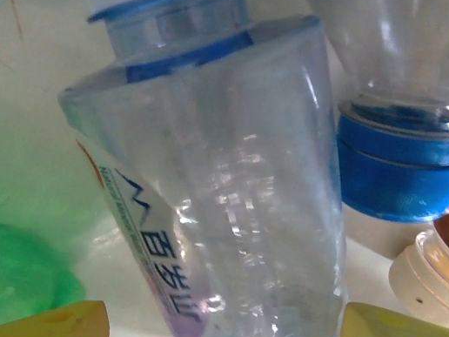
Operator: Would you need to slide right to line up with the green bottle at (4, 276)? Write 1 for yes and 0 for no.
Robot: 0
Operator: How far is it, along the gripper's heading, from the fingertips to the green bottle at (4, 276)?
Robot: 3.3cm or so.
